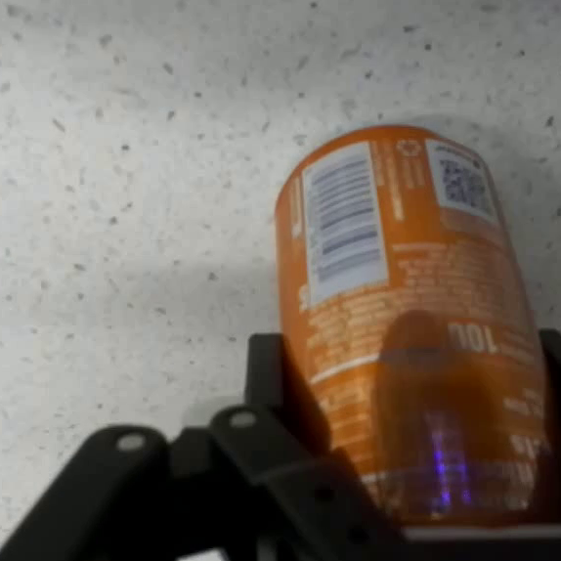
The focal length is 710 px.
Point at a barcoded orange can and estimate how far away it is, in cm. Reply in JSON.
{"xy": [412, 349], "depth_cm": 13.4}
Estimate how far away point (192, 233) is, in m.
0.203
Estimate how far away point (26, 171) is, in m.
0.190
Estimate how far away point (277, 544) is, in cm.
9.8
